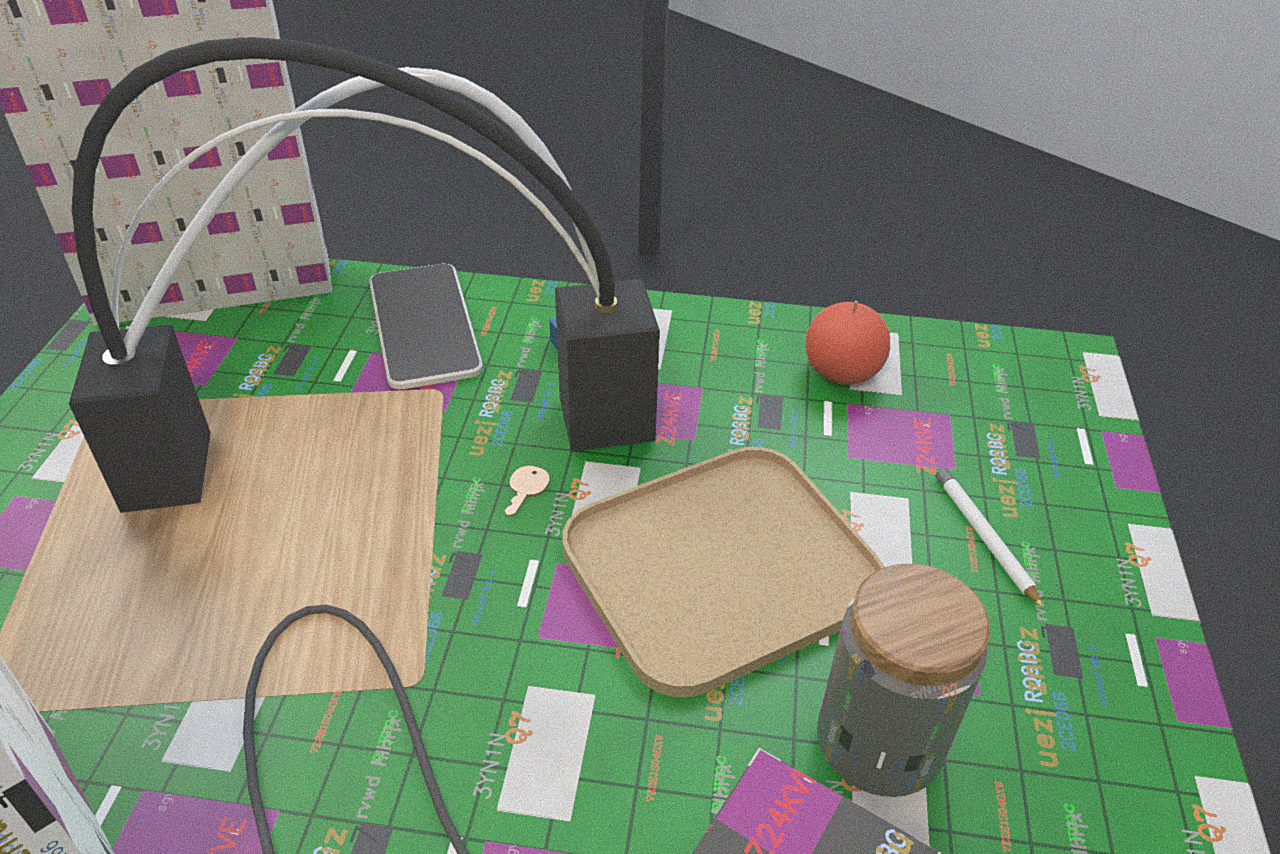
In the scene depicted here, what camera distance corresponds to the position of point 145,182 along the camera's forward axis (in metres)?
0.822

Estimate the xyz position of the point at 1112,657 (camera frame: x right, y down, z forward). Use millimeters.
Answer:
(300, 146, 667)

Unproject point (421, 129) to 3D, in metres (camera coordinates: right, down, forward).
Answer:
(-0.129, -0.176, 0.620)

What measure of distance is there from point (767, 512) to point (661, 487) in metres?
0.078

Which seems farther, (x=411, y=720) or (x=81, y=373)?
(x=81, y=373)

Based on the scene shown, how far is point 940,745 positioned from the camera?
1.837 ft

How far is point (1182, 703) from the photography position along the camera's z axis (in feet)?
2.111

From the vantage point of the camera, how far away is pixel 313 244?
89.7 cm

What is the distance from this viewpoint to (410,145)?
2.651m

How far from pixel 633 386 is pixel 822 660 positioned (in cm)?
23.4

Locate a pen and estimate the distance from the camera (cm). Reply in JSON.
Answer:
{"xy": [988, 535], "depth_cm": 72.8}

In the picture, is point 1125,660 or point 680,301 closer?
point 1125,660

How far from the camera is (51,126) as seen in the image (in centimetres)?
77.5

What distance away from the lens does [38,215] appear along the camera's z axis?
93.79 inches

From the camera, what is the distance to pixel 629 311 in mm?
739

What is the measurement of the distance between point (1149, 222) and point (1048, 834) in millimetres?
2220

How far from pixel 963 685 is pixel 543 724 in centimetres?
24.5

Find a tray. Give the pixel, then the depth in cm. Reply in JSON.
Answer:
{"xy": [717, 568], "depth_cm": 71.0}
